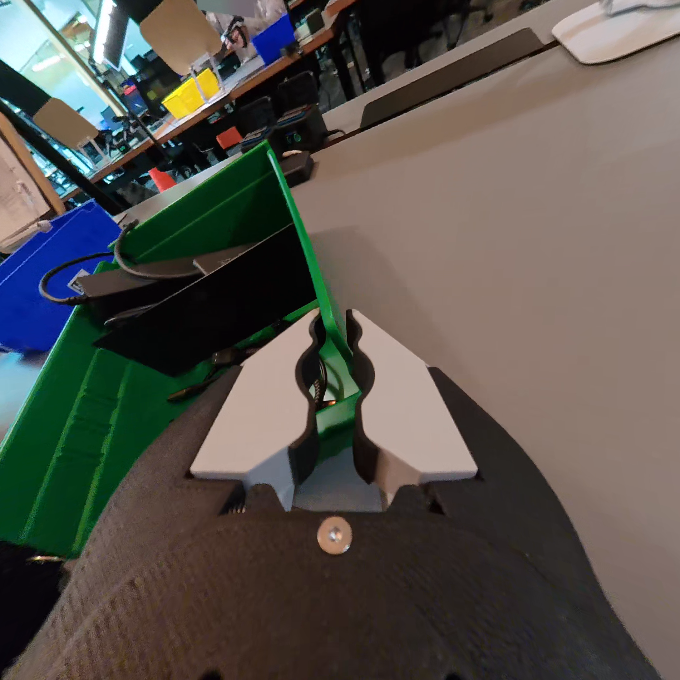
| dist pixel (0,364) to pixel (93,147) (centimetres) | 231.2 |
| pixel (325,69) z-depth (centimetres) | 194.5 |
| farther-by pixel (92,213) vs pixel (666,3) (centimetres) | 24.3 |
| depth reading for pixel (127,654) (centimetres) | 3.9 |
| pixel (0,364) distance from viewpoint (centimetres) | 55.8 |
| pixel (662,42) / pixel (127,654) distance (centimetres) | 53.0 |
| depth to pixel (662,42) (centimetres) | 27.6 |
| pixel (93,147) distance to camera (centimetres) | 203.5 |
